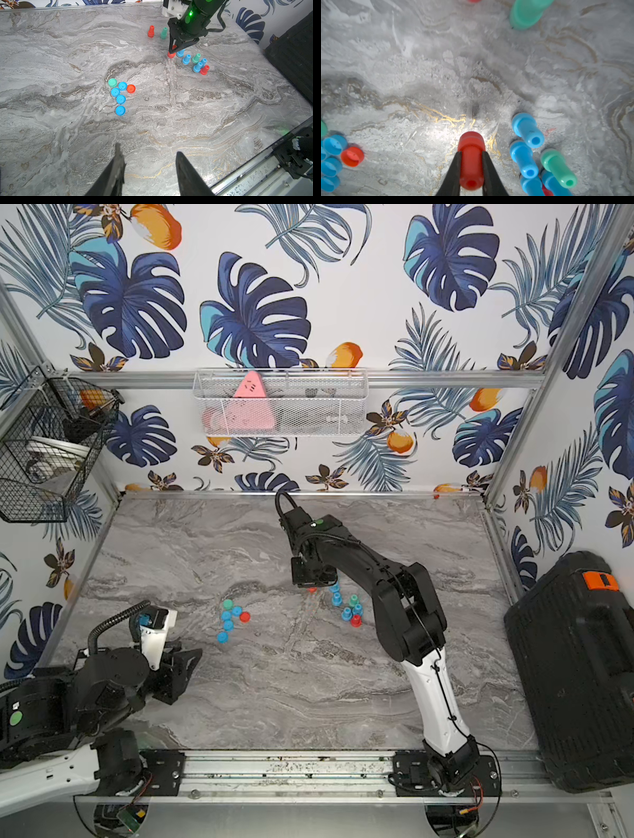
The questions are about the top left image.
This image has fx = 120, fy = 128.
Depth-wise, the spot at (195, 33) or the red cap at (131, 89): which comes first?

spot at (195, 33)

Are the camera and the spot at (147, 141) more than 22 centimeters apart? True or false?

true

